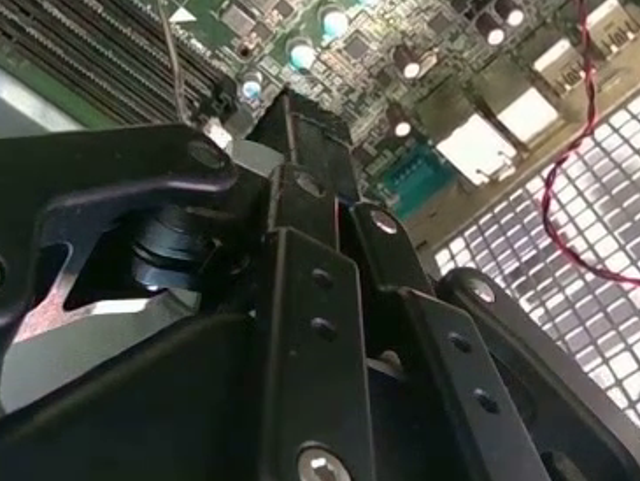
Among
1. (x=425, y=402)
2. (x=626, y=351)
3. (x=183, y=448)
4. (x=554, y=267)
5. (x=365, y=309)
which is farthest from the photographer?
(x=554, y=267)

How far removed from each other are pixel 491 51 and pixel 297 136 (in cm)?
11.8

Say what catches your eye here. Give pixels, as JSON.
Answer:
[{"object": "red wire", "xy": [590, 90]}]

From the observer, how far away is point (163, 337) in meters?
0.083

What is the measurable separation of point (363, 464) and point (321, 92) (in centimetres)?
18.4

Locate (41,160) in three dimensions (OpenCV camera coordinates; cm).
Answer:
(-3.8, -1.1, 9.0)

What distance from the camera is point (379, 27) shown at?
22.8 centimetres

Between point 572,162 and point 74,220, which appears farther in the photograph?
point 572,162

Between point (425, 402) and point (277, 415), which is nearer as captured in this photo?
point (277, 415)

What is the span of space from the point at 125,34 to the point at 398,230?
0.132m

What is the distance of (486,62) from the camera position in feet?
0.785

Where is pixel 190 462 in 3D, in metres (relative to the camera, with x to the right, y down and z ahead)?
(-0.013, 0.022, 0.070)

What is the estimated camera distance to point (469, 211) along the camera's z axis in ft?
0.782

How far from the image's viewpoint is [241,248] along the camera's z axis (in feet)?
0.384

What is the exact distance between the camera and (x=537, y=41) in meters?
0.229

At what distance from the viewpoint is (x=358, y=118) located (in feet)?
0.815

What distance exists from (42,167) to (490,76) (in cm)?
17.9

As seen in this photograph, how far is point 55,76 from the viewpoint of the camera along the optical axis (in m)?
0.222
